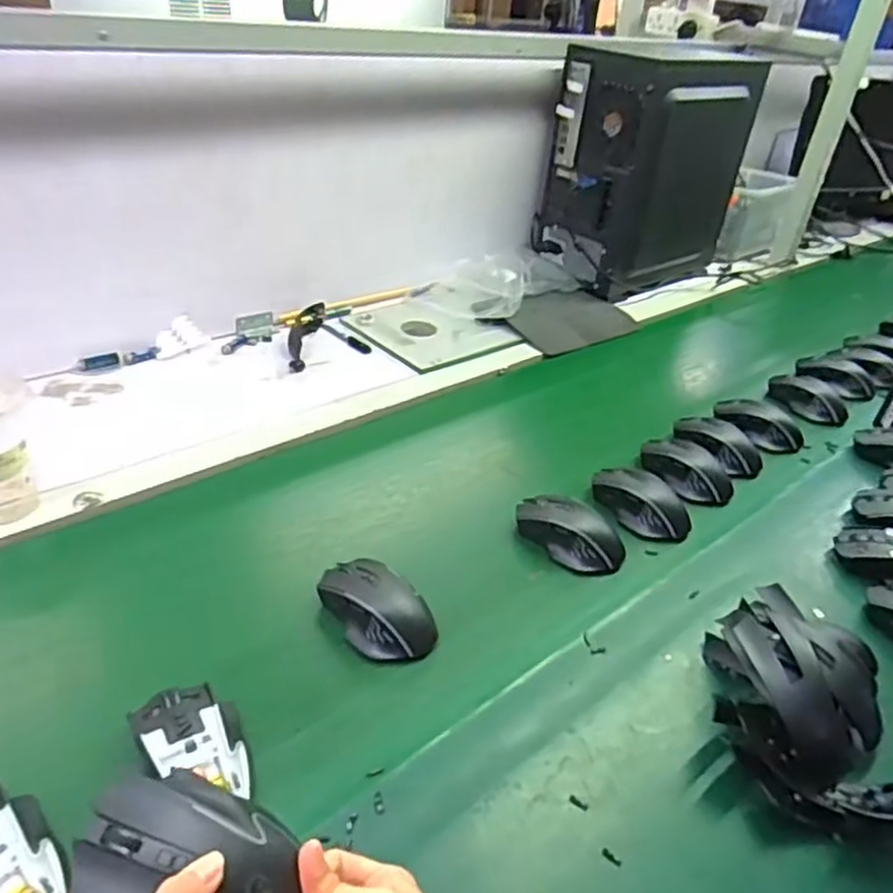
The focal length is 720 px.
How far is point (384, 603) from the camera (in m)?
0.61
